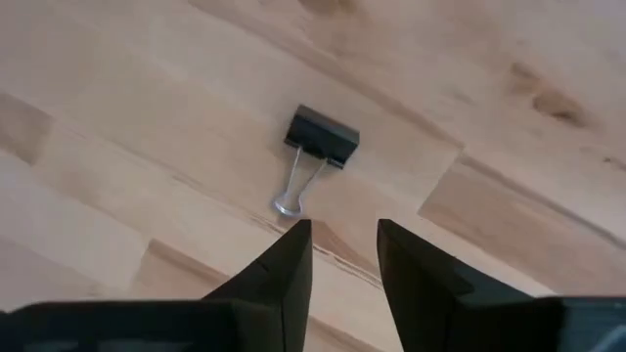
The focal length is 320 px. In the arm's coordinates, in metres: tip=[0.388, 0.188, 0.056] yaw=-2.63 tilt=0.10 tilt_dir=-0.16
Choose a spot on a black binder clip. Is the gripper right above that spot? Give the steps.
Black binder clip: pixel (323, 137)
Spot straight below the gripper: (348, 182)
Offset right in the image ≈ -0.012 m
Offset up in the image ≈ 0.023 m
Image right, in the arm's axes = (cos(yaw), sin(yaw)) = (cos(-2.63), sin(-2.63)) = (-0.872, -0.490)
Image up, in the arm's axes = (-sin(yaw), cos(yaw)) = (0.490, -0.872)
Move = offset right × image right + offset up × image up = -0.012 × (-0.872, -0.490) + 0.023 × (0.490, -0.872) = (0.022, -0.014) m
New position = tip + move = (0.388, 0.188) + (0.022, -0.014) = (0.410, 0.174) m
Length of the move = √(0.022² + (-0.014)²) = 0.026 m
Lined up (within 0.02 m)? 0.026 ≥ 0.02, so no
